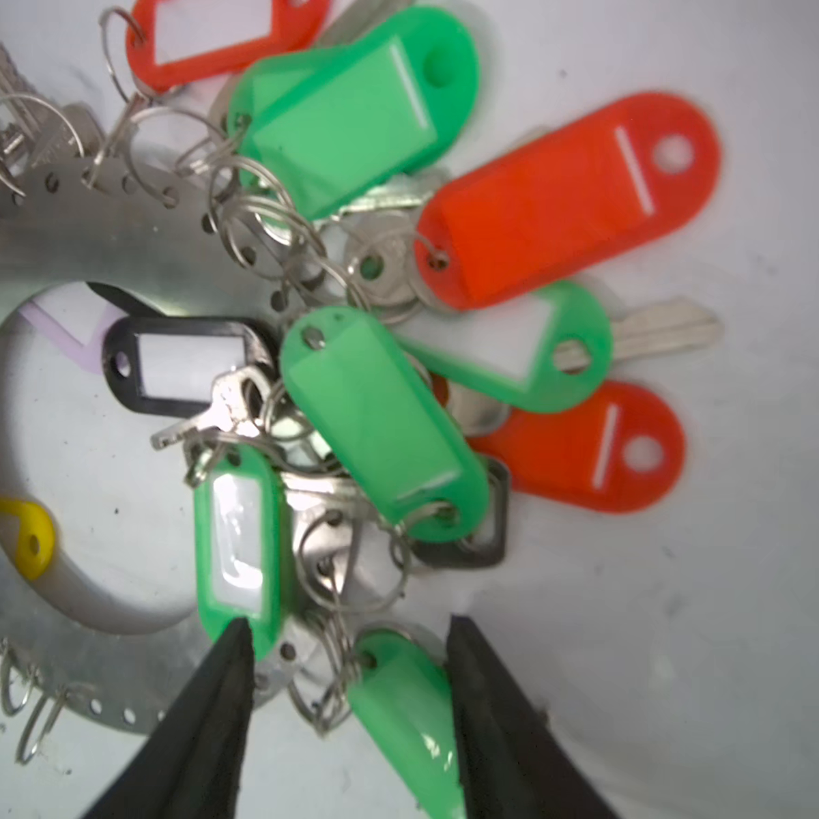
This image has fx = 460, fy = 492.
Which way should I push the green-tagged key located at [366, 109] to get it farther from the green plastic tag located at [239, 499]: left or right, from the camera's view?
right

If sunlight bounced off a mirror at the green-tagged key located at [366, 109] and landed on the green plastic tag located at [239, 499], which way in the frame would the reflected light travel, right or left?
left

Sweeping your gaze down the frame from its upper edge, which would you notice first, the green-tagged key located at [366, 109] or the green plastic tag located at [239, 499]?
the green-tagged key

